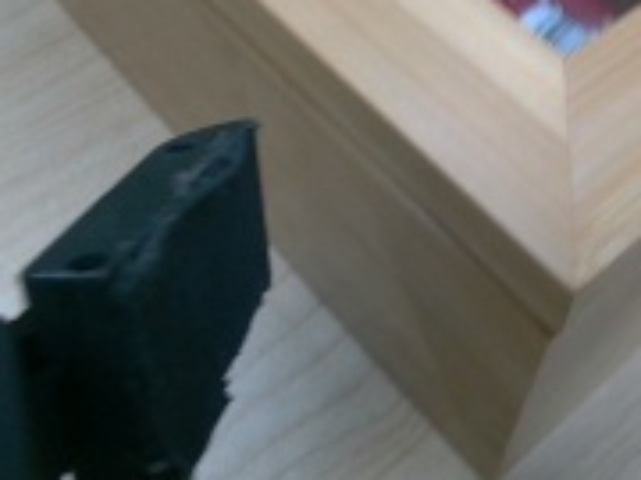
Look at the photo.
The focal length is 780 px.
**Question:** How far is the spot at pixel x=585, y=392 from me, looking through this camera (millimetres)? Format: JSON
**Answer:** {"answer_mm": 152}

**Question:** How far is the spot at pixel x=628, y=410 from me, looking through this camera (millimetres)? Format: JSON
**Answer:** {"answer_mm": 155}

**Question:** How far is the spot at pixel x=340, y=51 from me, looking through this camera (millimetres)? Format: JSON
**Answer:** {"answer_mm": 96}

